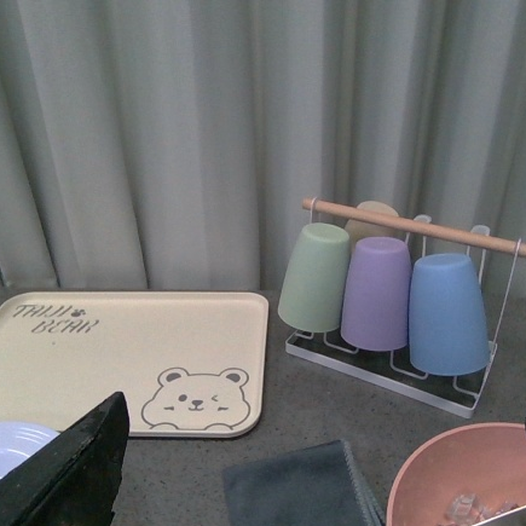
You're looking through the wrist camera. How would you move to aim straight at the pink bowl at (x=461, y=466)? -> Right 13.3 centimetres, down 23.1 centimetres
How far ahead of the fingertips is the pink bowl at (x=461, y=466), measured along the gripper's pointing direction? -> 18.1 centimetres
